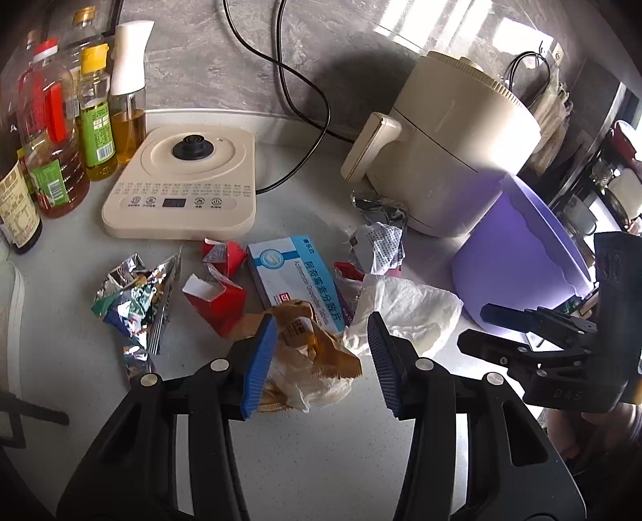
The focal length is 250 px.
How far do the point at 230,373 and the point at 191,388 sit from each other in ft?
0.049

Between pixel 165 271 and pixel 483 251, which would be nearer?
pixel 165 271

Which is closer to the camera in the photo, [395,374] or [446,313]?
[395,374]

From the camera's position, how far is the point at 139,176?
21.6 centimetres

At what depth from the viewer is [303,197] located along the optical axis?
12.74 inches

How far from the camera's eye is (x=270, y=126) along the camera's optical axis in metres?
0.365

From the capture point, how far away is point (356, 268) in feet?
0.785

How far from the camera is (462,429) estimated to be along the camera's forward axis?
0.180 m

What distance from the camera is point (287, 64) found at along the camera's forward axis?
294 mm

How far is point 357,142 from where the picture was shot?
1.034 feet

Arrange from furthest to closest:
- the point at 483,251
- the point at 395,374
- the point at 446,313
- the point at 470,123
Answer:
the point at 483,251
the point at 470,123
the point at 446,313
the point at 395,374

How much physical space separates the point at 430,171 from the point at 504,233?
0.123 meters

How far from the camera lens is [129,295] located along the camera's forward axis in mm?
125

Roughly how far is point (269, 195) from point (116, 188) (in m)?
0.193

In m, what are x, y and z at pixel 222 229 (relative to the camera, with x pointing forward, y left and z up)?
(0.212, 0.090, 0.025)

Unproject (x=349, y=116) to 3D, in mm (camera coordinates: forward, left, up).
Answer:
(400, -54, 260)

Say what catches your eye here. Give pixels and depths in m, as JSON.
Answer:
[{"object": "cream cooker", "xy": [453, 148], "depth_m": 0.250}, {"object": "counter", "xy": [304, 460], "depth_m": 0.137}]

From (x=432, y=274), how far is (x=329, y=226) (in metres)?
0.156
